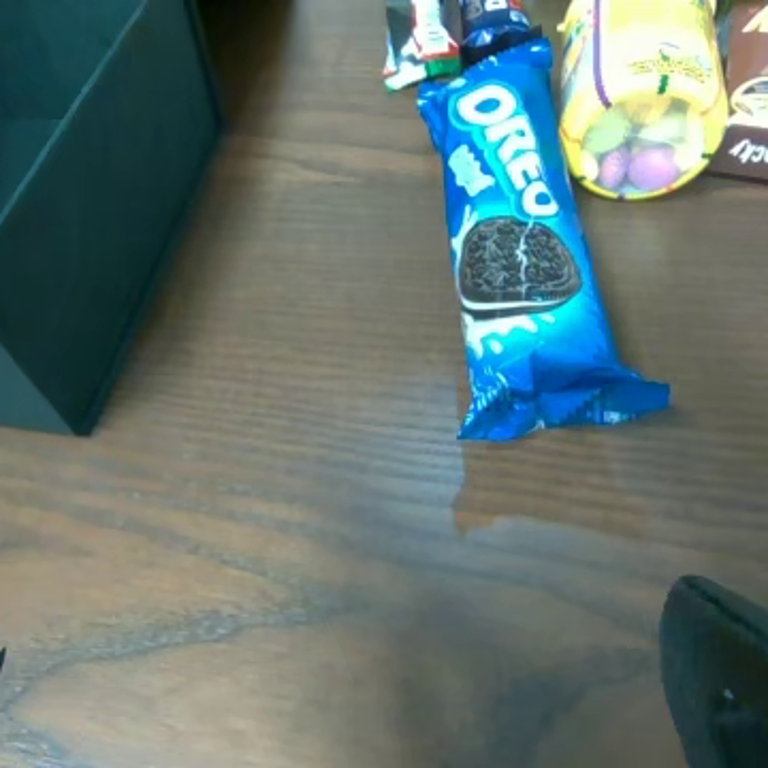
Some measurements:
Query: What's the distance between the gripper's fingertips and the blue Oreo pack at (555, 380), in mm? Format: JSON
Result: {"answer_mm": 127}
